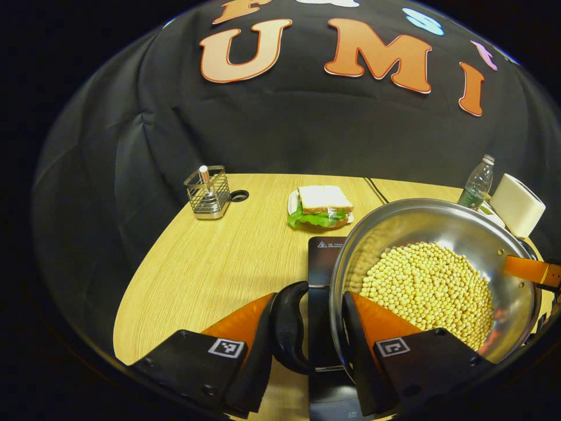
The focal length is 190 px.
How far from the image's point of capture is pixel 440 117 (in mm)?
362

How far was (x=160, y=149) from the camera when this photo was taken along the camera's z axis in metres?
0.510

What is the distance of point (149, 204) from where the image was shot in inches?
20.85

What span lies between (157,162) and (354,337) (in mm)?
691

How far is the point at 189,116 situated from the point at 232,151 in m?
0.224

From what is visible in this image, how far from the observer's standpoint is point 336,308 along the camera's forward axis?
0.100m

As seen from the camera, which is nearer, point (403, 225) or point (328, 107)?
point (403, 225)

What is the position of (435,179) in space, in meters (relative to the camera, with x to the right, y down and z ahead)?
(0.577, -0.137, 0.519)

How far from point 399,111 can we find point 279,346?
0.647 metres

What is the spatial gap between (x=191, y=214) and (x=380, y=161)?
1.977 feet

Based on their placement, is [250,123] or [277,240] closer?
[277,240]

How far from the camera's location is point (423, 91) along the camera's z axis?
325 mm

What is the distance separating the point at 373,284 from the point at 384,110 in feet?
1.768

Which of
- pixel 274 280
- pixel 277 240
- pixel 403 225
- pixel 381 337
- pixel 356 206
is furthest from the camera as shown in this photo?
pixel 356 206

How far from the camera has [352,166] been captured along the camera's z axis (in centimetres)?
56.8

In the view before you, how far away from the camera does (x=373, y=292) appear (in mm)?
156

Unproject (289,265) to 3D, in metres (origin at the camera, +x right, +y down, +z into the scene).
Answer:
(0.014, 0.107, 0.306)

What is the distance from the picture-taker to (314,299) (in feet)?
0.550

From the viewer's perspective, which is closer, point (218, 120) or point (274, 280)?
point (274, 280)

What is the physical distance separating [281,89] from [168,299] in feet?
2.018

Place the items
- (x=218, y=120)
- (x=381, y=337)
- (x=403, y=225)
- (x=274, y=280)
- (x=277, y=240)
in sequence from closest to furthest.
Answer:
(x=381, y=337) → (x=403, y=225) → (x=274, y=280) → (x=277, y=240) → (x=218, y=120)

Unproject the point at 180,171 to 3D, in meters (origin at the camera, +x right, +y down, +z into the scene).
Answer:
(-0.367, -0.158, 0.599)

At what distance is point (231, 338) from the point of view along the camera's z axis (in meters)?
0.074
